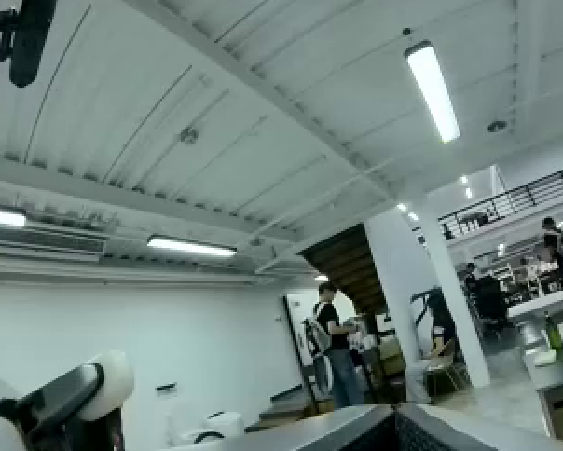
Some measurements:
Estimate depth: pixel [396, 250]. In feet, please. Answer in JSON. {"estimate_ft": 13.3}
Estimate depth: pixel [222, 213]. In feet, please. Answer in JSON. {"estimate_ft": 12.4}
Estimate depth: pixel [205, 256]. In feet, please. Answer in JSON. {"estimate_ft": 16.3}
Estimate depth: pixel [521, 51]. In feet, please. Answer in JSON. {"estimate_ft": 5.1}
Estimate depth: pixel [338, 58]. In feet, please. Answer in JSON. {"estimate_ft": 6.2}
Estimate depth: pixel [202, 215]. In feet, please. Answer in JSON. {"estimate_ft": 11.6}
